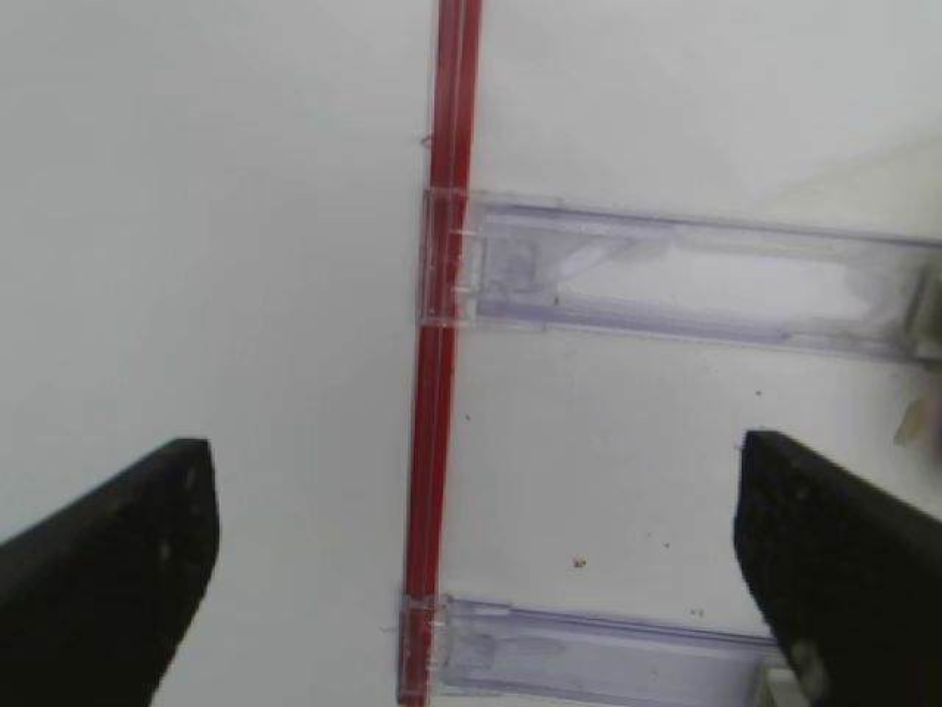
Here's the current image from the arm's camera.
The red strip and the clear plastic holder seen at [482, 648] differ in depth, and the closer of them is the red strip.
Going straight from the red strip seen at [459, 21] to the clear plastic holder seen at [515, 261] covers 6.3 cm.
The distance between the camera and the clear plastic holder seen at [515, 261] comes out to 20.1 cm.
